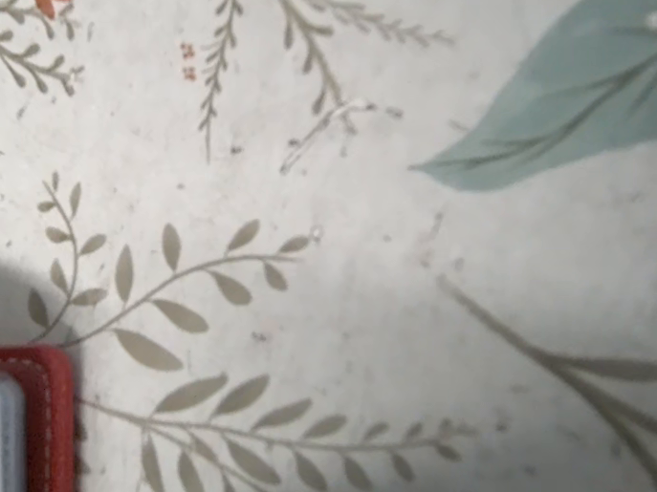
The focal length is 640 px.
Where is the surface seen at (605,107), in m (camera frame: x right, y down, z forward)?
(0.032, -0.016, 0.089)

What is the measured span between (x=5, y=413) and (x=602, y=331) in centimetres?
7.9

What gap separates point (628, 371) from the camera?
0.278 feet

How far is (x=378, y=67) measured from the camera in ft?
0.319

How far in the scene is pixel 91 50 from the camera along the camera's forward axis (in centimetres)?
11.2

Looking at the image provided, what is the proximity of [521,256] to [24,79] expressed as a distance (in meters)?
0.092

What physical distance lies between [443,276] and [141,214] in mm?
49

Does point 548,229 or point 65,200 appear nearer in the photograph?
point 548,229

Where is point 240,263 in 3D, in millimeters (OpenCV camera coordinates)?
(-14, 2, 99)

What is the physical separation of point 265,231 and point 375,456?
0.111 ft

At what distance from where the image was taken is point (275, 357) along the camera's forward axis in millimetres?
95

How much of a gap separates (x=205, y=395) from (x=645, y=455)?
0.183 feet

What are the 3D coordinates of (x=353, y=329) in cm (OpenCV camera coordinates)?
(0.2, 1.1, 9.3)

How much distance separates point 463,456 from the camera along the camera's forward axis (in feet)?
0.287

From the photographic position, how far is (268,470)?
0.306 feet

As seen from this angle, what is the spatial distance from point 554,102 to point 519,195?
0.012 metres

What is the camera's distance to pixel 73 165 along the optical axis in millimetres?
110

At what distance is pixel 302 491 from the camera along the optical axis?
92 millimetres

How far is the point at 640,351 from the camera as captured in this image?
85 millimetres

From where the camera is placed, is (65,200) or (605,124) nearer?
(605,124)
